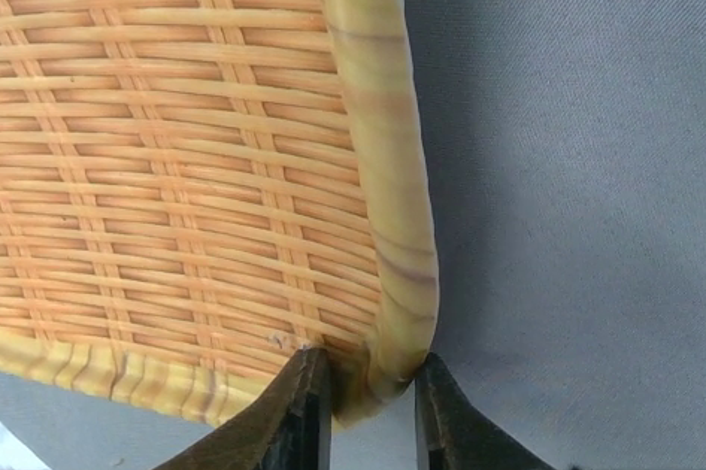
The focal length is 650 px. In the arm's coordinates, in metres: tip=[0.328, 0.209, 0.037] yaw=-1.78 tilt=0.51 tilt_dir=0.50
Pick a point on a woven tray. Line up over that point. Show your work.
Woven tray: at (93, 136)
Where the gripper would land: (375, 363)
Error right in the image: about -0.066 m
Error up in the image: about 0.048 m
Image right, in the arm's axes = (cos(yaw), sin(yaw)) = (cos(-1.78), sin(-1.78)) = (-0.208, -0.978)
Image up, in the arm's axes = (-sin(yaw), cos(yaw)) = (0.978, -0.208)
Move = error right * image right + error up * image up = -0.066 * (-0.208, -0.978) + 0.048 * (0.978, -0.208) = (0.061, 0.055) m
New position = tip + move = (0.328, 0.209) + (0.061, 0.055) = (0.389, 0.264) m
Distance to move = sqrt(0.061^2 + 0.055^2) = 0.082 m
Lined up already (within 0.02 m)? 0.082 >= 0.02, so no
